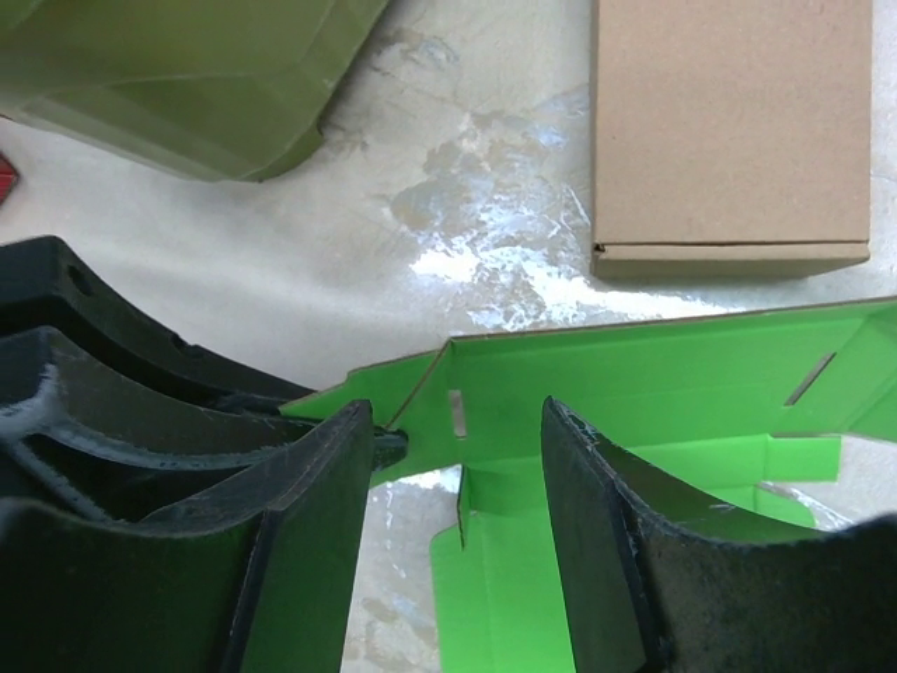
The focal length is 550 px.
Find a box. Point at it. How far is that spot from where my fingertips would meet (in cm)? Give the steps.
Where the fingertips would meet: at (454, 411), depth ≈ 14.9 cm
Box: at (730, 157), depth ≈ 19.3 cm
Forward = object depth - fingertip depth = 19.3 - 14.9 = 4.4 cm
Right of the fingertips ≈ 9.7 cm
Down from the fingertips ≈ -8.4 cm
Distance = sqrt(forward^2 + right^2 + down^2) = sqrt(4.4^2 + 9.7^2 + (-8.4)^2) = 13.6 cm
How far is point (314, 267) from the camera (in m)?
0.28
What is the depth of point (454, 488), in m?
0.26
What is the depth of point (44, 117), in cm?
17.4
